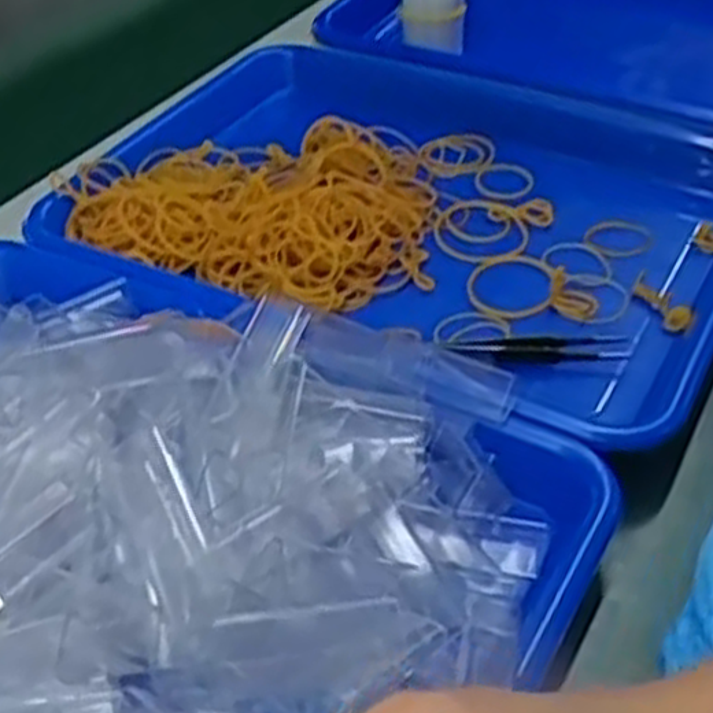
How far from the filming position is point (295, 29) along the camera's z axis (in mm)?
817

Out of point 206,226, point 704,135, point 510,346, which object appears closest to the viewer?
point 510,346

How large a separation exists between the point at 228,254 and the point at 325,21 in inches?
8.95

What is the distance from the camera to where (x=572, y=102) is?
0.59 metres

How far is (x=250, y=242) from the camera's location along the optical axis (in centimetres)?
49.8

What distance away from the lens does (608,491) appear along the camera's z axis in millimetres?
376

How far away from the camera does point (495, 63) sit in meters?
0.62

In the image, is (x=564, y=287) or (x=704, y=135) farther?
(x=704, y=135)

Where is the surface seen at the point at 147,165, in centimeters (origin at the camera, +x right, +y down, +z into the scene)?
(-11.5, -10.5, 57.3)

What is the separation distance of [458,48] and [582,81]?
3.08 inches

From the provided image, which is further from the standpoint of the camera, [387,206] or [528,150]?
[528,150]

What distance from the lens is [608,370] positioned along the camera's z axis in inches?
18.16

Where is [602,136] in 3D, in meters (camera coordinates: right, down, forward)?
(0.136, -0.122, 0.579)

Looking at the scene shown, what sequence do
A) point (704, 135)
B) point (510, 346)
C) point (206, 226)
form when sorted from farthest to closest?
point (704, 135) → point (206, 226) → point (510, 346)

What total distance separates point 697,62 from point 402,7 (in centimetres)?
27.2

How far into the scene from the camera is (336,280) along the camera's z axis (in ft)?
1.62

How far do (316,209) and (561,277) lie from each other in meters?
0.12

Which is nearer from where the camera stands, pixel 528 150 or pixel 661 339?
pixel 661 339

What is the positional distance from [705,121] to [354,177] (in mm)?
194

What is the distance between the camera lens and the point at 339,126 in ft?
1.89

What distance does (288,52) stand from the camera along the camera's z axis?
0.64 meters

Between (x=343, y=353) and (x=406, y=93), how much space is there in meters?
0.27

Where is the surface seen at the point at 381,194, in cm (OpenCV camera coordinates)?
(1.3, -8.3, 53.2)
